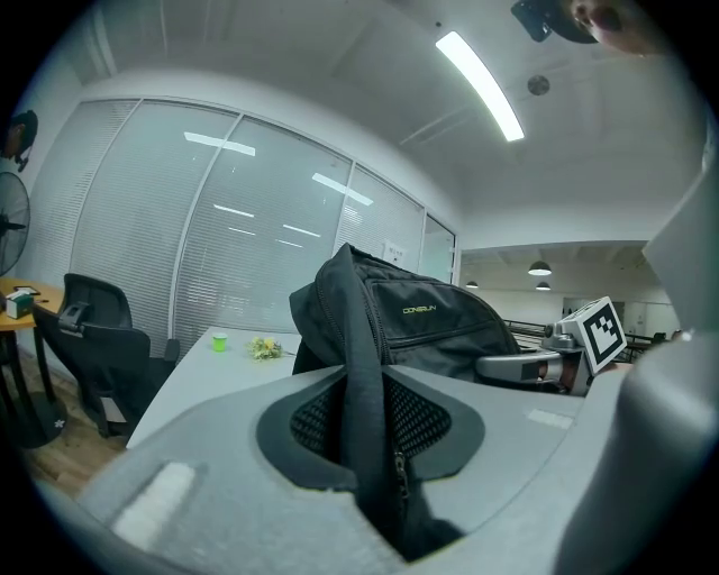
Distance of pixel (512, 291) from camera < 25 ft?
Yes
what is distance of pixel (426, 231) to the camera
7.0 ft
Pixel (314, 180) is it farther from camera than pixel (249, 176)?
Yes
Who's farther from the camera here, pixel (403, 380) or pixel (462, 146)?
Pixel (462, 146)
